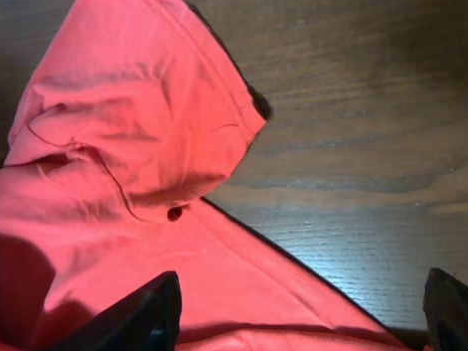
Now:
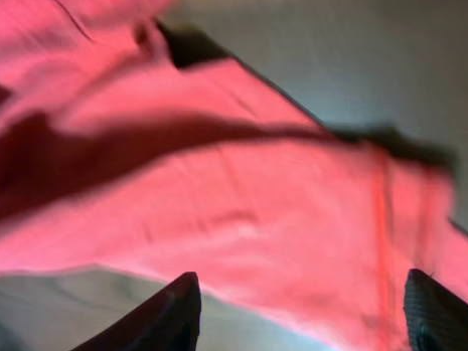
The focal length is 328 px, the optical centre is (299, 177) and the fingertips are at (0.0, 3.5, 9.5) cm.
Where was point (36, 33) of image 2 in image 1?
[93, 208]
